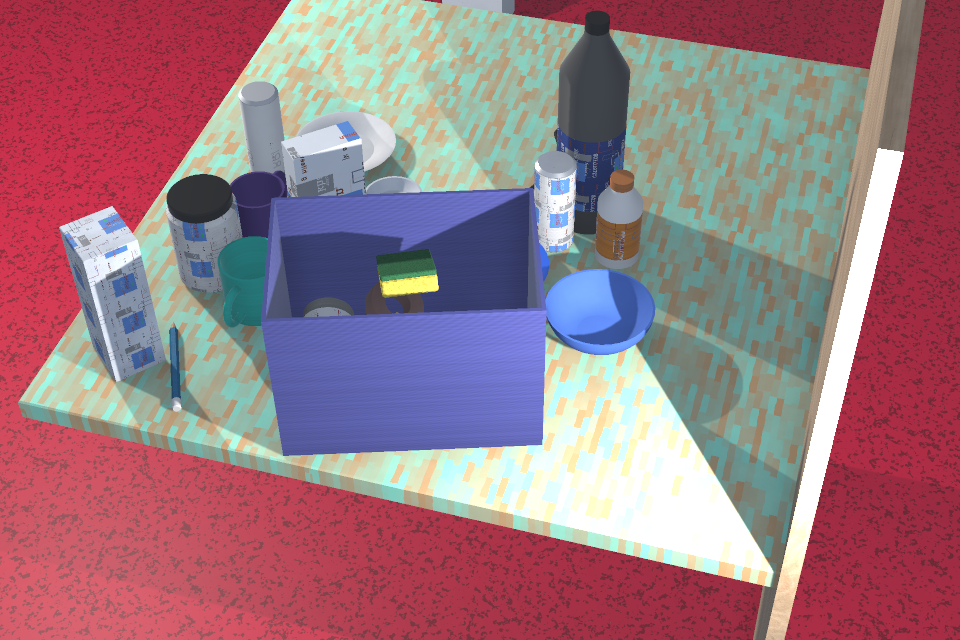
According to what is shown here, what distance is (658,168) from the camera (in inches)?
81.20

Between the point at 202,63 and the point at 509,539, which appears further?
the point at 202,63

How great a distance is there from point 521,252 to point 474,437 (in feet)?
0.760

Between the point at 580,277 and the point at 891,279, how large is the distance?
1572 millimetres

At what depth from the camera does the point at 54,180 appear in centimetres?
349.3

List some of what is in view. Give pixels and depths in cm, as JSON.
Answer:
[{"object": "bottle", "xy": [593, 114], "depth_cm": 182.6}]

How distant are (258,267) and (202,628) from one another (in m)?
0.973

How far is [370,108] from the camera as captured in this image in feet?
7.109

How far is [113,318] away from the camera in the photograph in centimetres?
172.3

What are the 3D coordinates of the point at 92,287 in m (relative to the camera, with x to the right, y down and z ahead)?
(-0.440, -0.037, 1.676)

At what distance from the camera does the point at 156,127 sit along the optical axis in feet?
11.915

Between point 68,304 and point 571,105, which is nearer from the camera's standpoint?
point 571,105

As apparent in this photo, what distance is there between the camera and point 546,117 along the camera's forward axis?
2.147 meters

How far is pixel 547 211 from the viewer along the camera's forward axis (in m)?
1.890

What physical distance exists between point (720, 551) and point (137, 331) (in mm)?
726

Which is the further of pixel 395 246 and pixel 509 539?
pixel 509 539

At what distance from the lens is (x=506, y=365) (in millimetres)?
1613

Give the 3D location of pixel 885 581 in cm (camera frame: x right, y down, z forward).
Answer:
(73.3, 47.3, 266.9)
